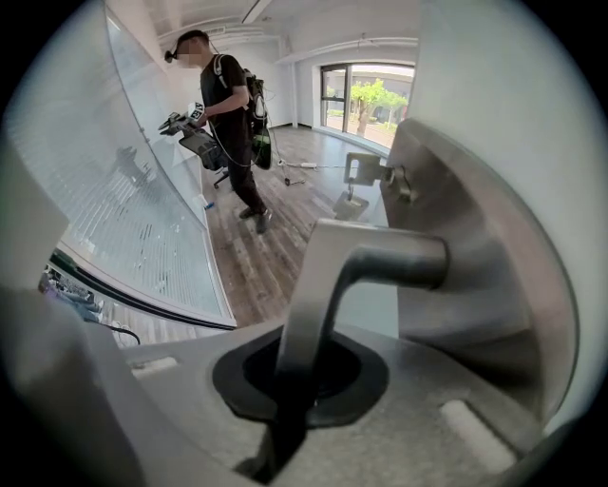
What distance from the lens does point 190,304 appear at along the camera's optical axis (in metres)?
0.536

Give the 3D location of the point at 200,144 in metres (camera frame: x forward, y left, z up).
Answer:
(1.405, 1.366, 1.283)

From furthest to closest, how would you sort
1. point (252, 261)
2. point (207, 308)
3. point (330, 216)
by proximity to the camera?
point (330, 216) > point (252, 261) > point (207, 308)

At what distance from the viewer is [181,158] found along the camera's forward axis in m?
1.354

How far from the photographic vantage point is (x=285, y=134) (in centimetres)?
310.5

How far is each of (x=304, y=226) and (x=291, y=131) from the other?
132.97 inches

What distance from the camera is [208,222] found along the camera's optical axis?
4.769ft

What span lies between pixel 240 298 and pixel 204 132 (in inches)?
86.56

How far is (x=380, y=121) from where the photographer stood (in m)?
2.185

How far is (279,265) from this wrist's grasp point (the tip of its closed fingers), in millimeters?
1080

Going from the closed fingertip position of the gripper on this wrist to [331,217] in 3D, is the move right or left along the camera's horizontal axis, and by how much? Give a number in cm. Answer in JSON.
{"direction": "right", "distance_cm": 26.0}

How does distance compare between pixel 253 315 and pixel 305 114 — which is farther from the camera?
pixel 305 114

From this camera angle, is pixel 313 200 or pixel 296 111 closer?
pixel 313 200

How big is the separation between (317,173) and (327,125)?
2.609m

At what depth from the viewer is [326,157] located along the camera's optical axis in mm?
2255

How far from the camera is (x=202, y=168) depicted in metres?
2.301

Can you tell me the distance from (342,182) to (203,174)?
94.05 inches

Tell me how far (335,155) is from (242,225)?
6.628ft

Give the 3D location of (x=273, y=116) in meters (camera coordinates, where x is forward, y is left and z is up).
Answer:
(3.215, 0.925, 3.530)

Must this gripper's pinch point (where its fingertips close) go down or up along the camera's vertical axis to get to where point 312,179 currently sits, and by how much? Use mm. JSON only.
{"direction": "up", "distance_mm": 915}

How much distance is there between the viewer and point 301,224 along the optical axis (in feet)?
4.586

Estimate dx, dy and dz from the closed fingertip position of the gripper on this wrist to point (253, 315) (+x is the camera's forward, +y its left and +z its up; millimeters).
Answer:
(824, 371, -461)

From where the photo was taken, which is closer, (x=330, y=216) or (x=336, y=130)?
(x=330, y=216)

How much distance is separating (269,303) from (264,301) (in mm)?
43

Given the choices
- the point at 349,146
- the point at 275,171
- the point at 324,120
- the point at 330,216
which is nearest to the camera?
the point at 330,216

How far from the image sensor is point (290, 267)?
3.765 ft

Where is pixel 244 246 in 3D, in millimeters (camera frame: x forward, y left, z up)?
(1262, 565, -35)
